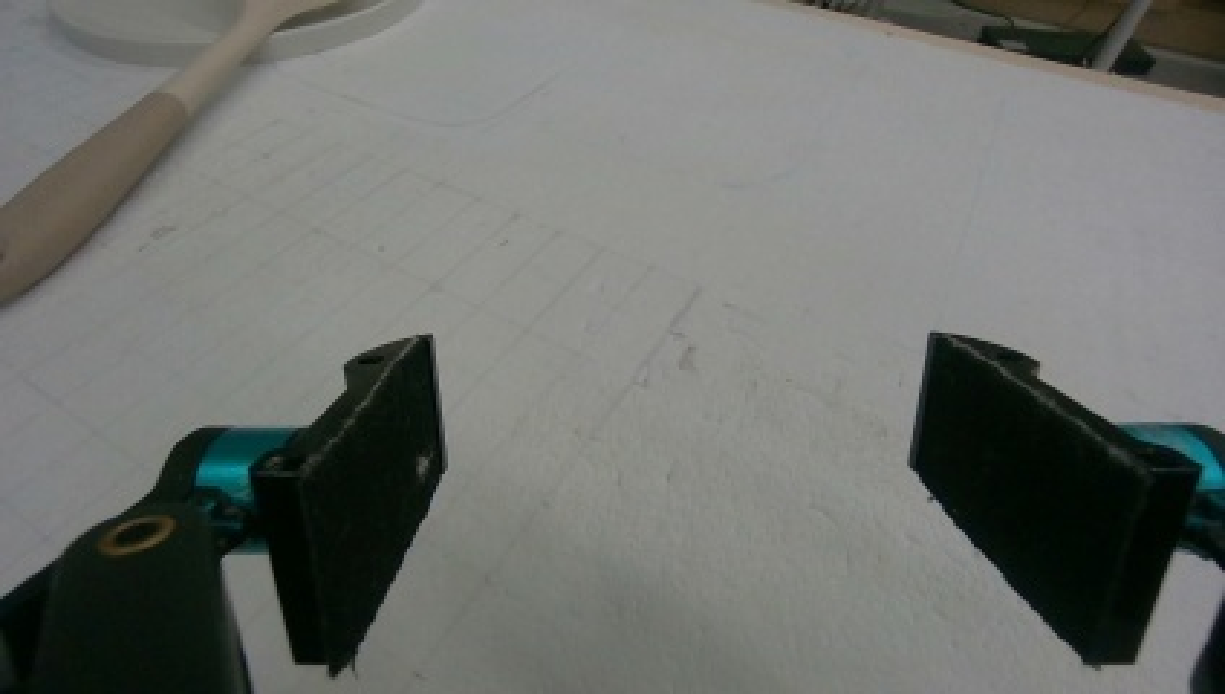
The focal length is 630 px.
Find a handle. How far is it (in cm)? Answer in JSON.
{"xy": [65, 203], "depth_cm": 21.8}
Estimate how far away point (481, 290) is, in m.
0.214
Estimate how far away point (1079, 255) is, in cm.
23.4
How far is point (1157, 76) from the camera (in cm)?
173.5
